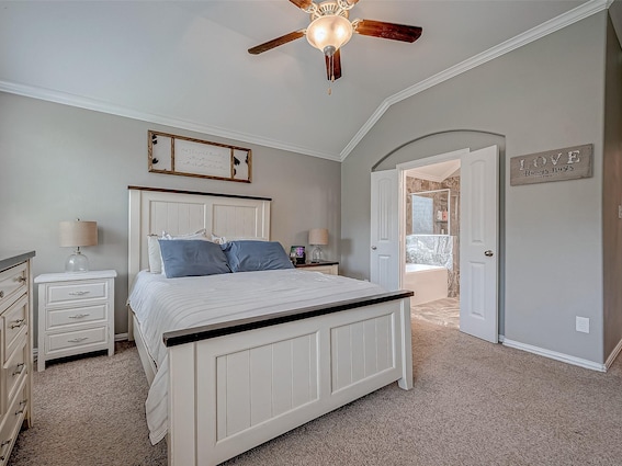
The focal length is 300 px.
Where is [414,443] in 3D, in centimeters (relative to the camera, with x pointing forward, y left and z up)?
(158, -53, -110)

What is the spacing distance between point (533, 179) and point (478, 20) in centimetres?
152

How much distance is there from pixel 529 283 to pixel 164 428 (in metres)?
3.18

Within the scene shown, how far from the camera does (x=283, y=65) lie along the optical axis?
123 inches

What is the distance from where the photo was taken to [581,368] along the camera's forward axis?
2.54m

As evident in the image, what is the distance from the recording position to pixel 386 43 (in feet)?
9.82

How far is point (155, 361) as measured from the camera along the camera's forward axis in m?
1.58

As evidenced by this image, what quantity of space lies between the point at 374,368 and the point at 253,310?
37.3 inches

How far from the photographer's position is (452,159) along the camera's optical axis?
11.7ft

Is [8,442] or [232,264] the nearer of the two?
[8,442]

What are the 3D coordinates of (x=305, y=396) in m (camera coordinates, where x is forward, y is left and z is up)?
(1.60, 0.04, -0.88)

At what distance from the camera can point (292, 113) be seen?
3.79 metres

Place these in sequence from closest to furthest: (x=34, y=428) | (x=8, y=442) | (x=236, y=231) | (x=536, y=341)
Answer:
(x=8, y=442), (x=34, y=428), (x=536, y=341), (x=236, y=231)

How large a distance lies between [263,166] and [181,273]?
6.71 ft

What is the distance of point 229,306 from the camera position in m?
1.53

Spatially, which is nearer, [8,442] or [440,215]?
[8,442]

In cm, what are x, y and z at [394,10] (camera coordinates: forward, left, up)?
(254, -70, 189)

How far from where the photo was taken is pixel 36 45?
2297 millimetres

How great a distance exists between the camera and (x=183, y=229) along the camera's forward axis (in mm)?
3319

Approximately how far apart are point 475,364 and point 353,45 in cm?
317

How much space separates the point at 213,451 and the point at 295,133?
145 inches

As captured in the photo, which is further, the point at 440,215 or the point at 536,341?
the point at 440,215

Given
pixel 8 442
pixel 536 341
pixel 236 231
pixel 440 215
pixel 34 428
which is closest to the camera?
pixel 8 442
